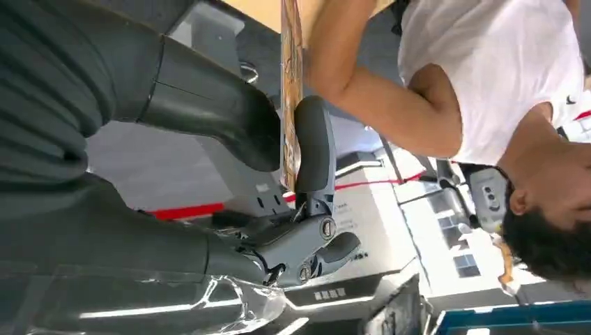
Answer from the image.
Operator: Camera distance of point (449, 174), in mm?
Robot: around 1846 mm
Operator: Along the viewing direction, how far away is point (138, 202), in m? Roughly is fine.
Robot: around 4.10 m
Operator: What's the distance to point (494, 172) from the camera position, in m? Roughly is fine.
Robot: around 1.56 m
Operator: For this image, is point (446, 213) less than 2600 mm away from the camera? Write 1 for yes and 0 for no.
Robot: 0
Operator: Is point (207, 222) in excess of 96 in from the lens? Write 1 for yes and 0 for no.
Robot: 0
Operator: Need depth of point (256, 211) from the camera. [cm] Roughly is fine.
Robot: around 117 cm
